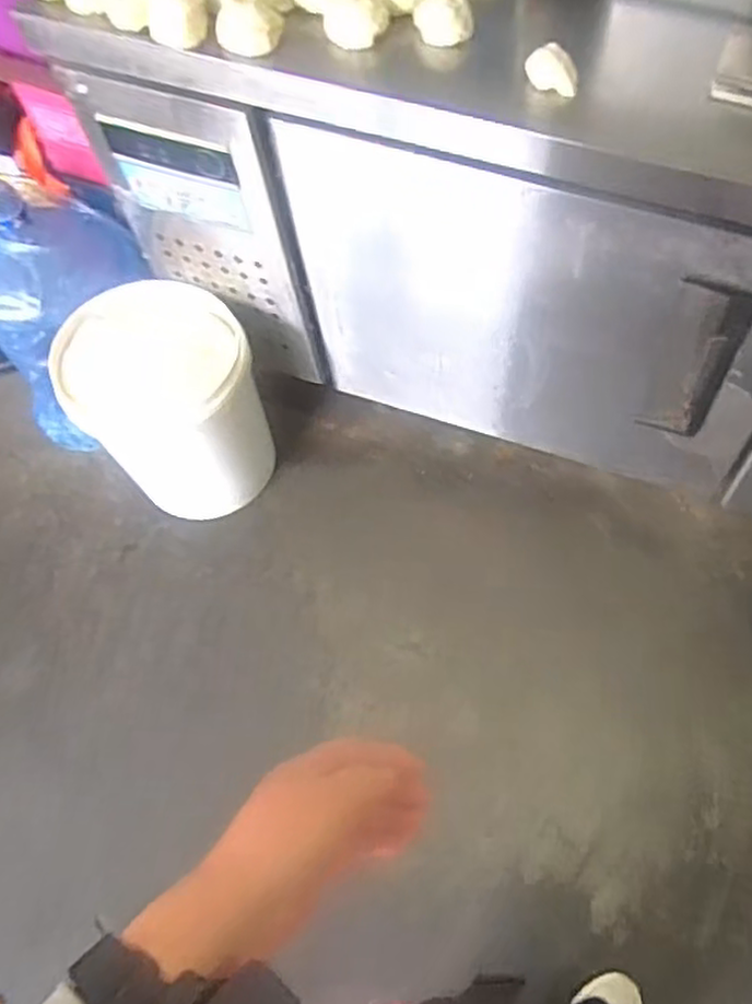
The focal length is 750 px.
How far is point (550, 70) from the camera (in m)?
0.830
